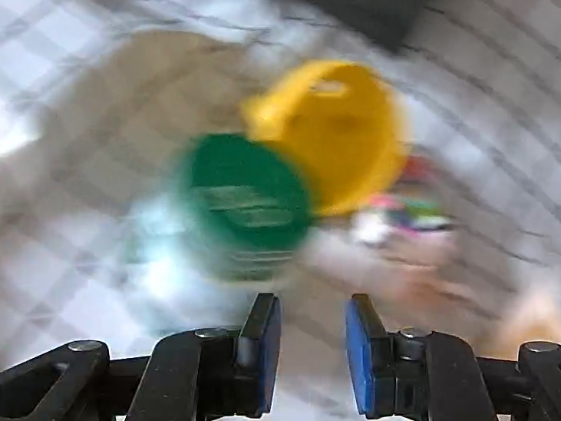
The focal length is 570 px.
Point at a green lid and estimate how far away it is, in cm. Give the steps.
Location: (246, 200)
Edges: (176, 189), (309, 196)
Apparent span = sqrt((309 - 176)^2 + (196 - 189)^2) = 133 px
True span ≈ 6.0 cm
Depth = focal length * true span / apparent span = 570 * 6.0 / 133 = 25.7 cm
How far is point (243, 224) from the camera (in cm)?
23.7
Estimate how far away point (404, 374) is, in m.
0.100
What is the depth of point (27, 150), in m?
0.284
